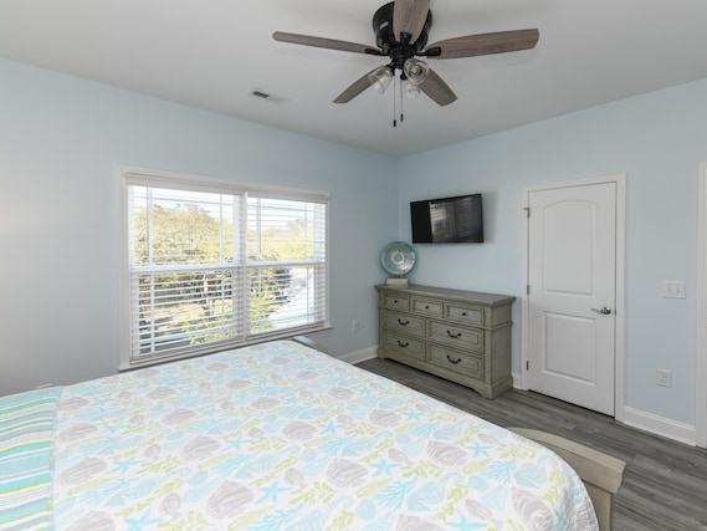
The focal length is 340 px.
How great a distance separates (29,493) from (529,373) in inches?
137

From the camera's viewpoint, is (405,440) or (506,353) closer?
(405,440)

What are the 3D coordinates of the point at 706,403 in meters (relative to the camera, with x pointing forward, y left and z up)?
(2.29, -2.47, -0.96)

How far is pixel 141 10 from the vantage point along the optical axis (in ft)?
5.71

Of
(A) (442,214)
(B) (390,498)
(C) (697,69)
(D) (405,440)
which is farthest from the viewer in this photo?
(A) (442,214)

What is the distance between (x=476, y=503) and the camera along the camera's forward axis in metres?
0.92

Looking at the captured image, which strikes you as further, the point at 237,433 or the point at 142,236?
the point at 142,236

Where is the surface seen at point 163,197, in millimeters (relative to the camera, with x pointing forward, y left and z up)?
(2795, 1504, 543)

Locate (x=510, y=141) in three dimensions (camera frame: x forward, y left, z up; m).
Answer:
(3.31, -1.55, 1.22)

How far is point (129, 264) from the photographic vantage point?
2.67 metres

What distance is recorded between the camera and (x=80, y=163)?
2473mm

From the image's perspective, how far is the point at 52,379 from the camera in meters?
2.44

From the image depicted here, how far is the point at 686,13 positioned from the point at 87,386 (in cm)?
349

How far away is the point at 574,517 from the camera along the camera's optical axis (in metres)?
1.01

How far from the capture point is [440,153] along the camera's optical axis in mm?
3942

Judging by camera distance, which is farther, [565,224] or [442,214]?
[442,214]

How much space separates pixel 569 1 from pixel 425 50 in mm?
743

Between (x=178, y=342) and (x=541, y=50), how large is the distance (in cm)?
333

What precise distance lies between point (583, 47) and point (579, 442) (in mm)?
2610

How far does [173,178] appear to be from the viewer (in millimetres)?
2811

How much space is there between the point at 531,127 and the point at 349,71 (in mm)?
1920

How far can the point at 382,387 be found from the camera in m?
1.70

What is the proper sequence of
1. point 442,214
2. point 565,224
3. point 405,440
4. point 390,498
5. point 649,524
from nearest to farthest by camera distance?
point 390,498 → point 405,440 → point 649,524 → point 565,224 → point 442,214
